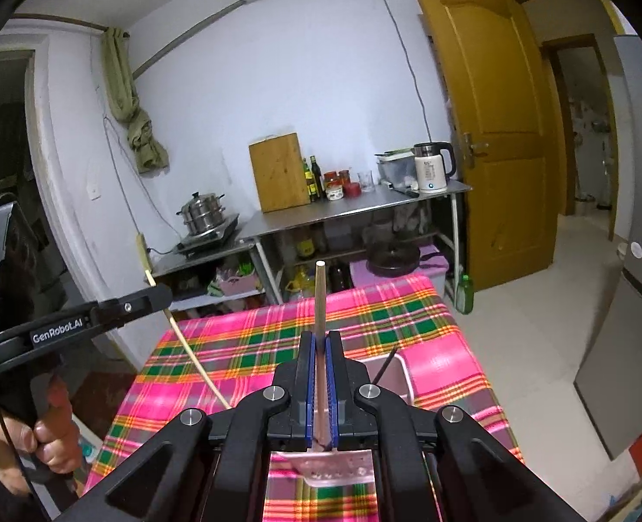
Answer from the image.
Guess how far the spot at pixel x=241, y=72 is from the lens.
~130.7 centimeters

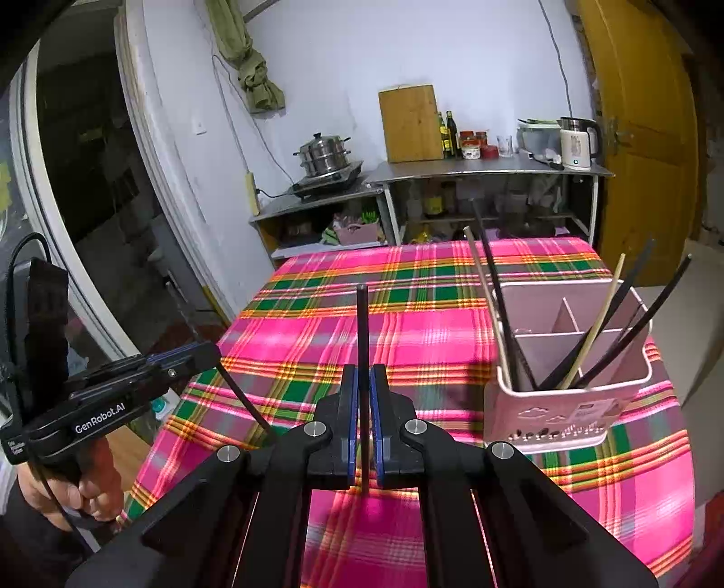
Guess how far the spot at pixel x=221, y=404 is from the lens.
~37.4 centimeters

